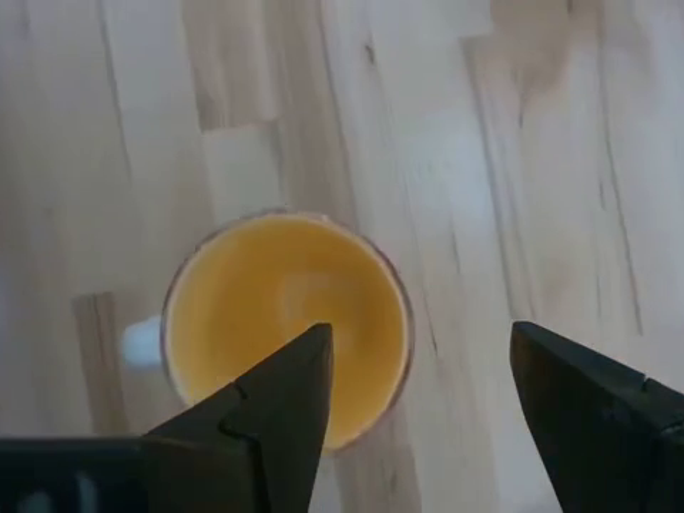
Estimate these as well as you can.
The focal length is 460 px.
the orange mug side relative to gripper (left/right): Left.
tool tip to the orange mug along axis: 0.05 metres.
